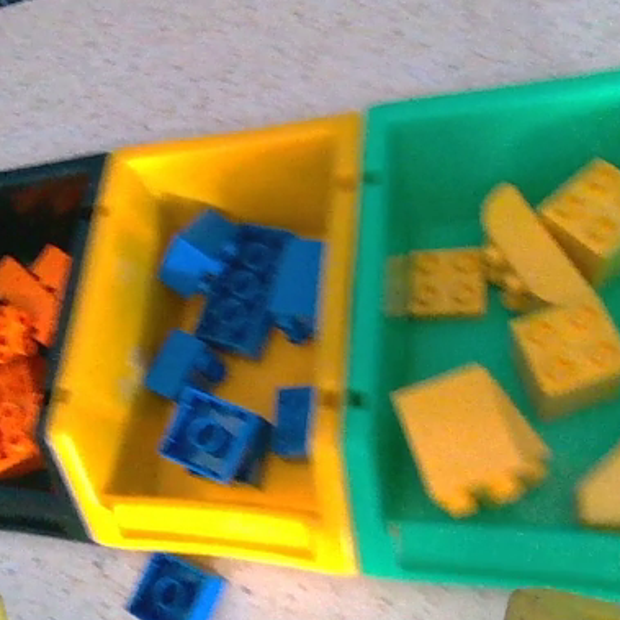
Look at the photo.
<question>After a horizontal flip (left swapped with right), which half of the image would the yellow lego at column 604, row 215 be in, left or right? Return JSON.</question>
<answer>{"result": "left"}</answer>
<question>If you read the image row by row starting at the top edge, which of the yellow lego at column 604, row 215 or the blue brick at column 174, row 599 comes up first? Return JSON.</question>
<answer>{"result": "the yellow lego"}</answer>
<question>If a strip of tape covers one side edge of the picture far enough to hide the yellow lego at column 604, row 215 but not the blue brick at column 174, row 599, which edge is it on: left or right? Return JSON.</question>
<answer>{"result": "right"}</answer>
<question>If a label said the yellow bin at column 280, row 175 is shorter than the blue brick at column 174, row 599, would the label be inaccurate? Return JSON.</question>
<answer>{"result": "yes"}</answer>
